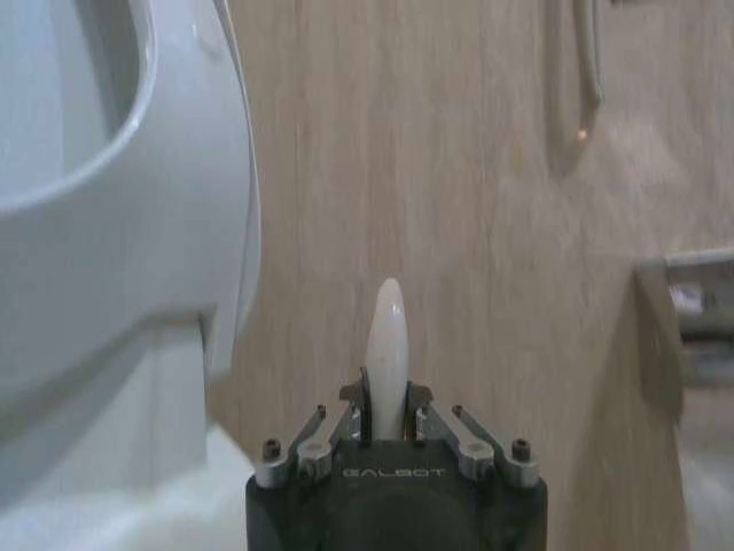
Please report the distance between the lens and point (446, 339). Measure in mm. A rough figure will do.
536
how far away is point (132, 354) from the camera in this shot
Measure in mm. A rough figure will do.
224
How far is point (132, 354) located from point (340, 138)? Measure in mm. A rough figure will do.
438
